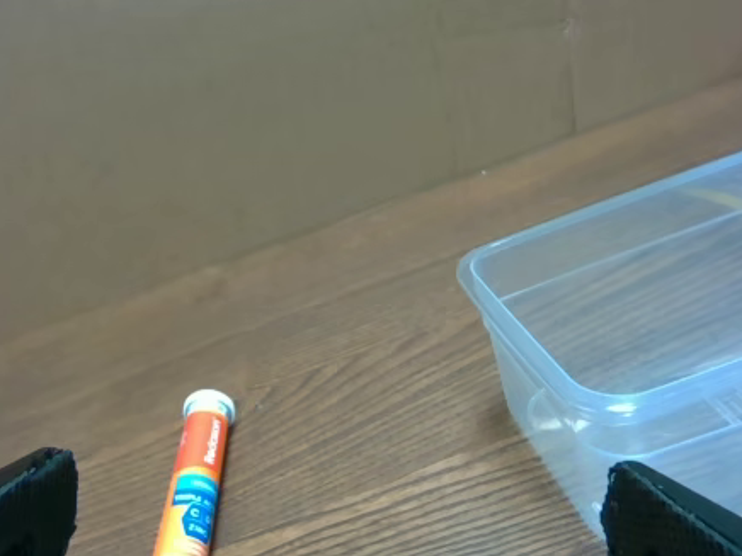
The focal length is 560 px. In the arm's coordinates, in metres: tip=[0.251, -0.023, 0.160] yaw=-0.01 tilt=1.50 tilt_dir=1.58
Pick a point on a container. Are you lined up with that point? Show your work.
Container: pixel (690, 357)
Where the gripper would land if it went straight down: below the image
Error right in the image ≈ 0.160 m
Error up in the image ≈ 0.186 m
Image right, in the arm's axes = (cos(yaw), sin(yaw)) = (cos(-0.01), sin(-0.01)) = (1.000, -0.010)
Image up, in the arm's axes = (-sin(yaw), cos(yaw)) = (0.010, 1.000)
Move = error right × image right + error up × image up = 0.160 × (1.000, -0.010) + 0.186 × (0.010, 1.000) = (0.162, 0.184) m
Goal = tip + move = (0.251, -0.023) + (0.162, 0.184) = (0.413, 0.161) m
Distance to move = √(0.162² + 0.184²) = 0.245 m
Lined up (within 0.02 m)? 0.245 ≥ 0.02, so no
